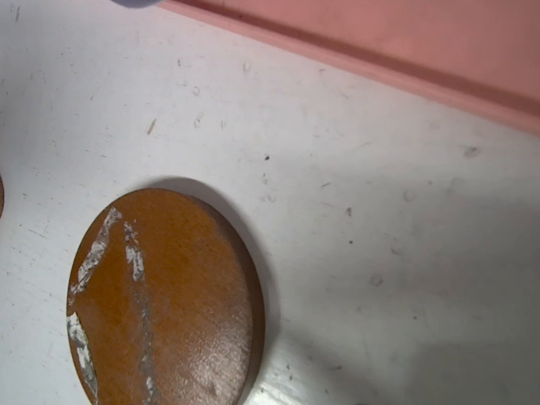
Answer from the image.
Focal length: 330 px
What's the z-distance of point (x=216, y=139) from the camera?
I'd say 15.2 cm.
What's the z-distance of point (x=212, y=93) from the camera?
I'd say 15.5 cm.
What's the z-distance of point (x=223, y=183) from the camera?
I'd say 14.8 cm.
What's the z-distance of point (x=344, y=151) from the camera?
I'd say 12.8 cm.
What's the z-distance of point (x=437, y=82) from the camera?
I'd say 11.6 cm.
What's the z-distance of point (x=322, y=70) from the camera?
I'd say 13.5 cm.
